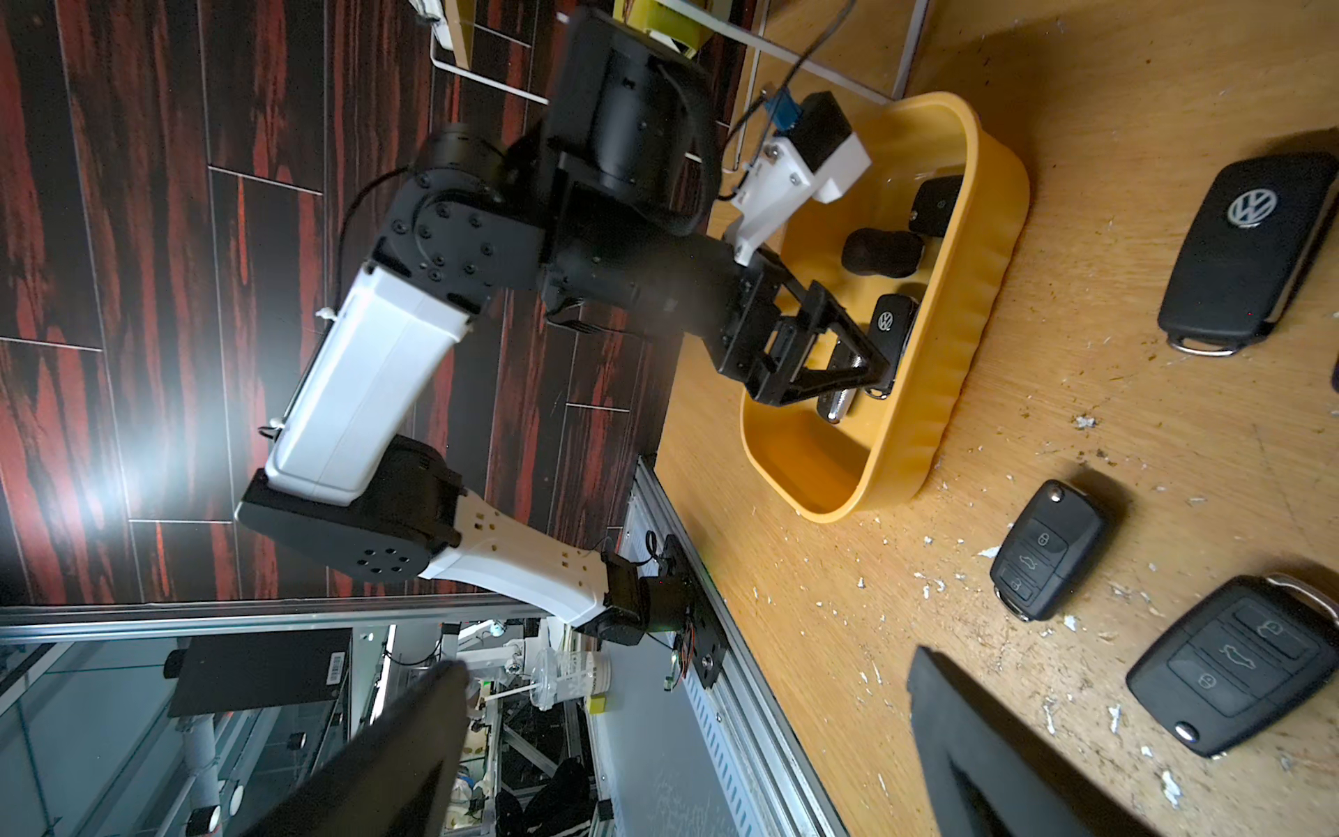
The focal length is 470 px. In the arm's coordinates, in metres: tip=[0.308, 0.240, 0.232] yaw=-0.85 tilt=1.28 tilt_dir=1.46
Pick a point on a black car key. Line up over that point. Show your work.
Black car key: pixel (1053, 542)
Where the gripper would land: (1191, 640)
Error right in the image ≈ -0.038 m
Error up in the image ≈ 0.036 m
Image right, in the arm's axes = (cos(yaw), sin(yaw)) = (cos(-0.85), sin(-0.85)) = (0.660, -0.751)
Image up, in the arm's axes = (-sin(yaw), cos(yaw)) = (0.751, 0.660)
Move = error right × image right + error up × image up = -0.038 × (0.660, -0.751) + 0.036 × (0.751, 0.660) = (0.002, 0.052) m
Target = tip + move = (0.308, 0.240) + (0.002, 0.052) = (0.310, 0.292) m
Length of the move = √(0.002² + 0.052²) = 0.052 m
Lined up to begin with (within 0.02 m)? 0.052 ≥ 0.02, so no
